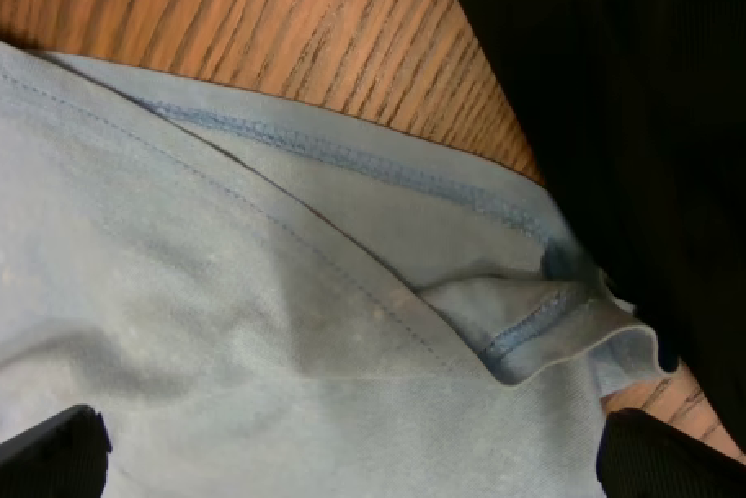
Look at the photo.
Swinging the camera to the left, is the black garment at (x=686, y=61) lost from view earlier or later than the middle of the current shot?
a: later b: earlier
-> b
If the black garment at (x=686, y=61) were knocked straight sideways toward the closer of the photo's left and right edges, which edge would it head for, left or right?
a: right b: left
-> a
